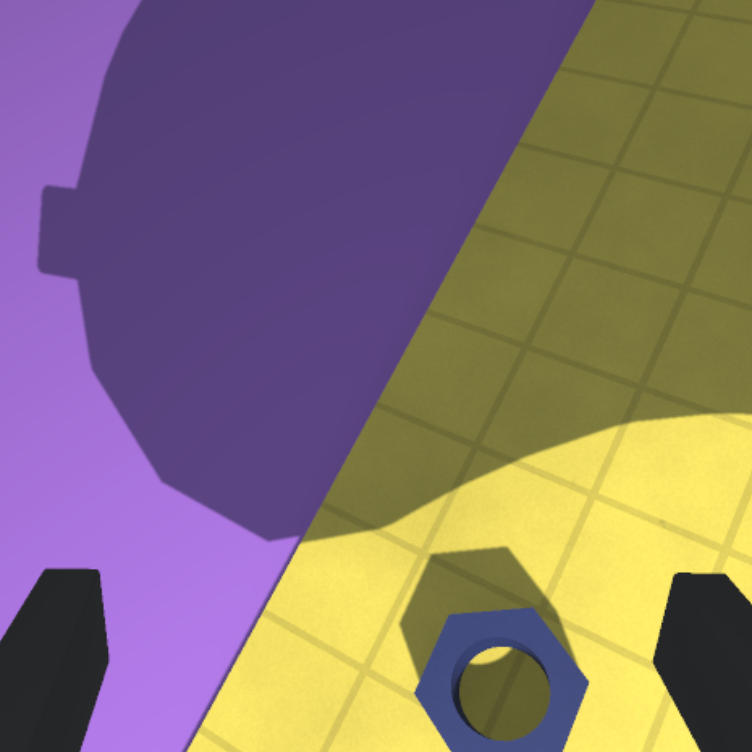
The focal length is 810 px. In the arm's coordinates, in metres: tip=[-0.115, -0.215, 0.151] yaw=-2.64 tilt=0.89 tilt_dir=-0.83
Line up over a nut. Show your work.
Nut: at (450, 671)
Spot straight below the gripper: (470, 686)
Offset right in the image ≈ -0.003 m
Offset up in the image ≈ 0.001 m
Image right, in the arm's axes = (cos(yaw), sin(yaw)) = (cos(-2.64), sin(-2.64)) = (-0.877, -0.481)
Image up, in the arm's axes = (-sin(yaw), cos(yaw)) = (0.481, -0.877)
Move = offset right × image right + offset up × image up = -0.003 × (-0.877, -0.481) + 0.001 × (0.481, -0.877) = (0.003, 0.001) m
Goal = tip + move = (-0.115, -0.215) + (0.003, 0.001) = (-0.112, -0.214) m
Distance to move = √(0.003² + 0.001²) = 0.003 m
Lined up before the move (within 0.02 m)? 0.003 < 0.02, so yes
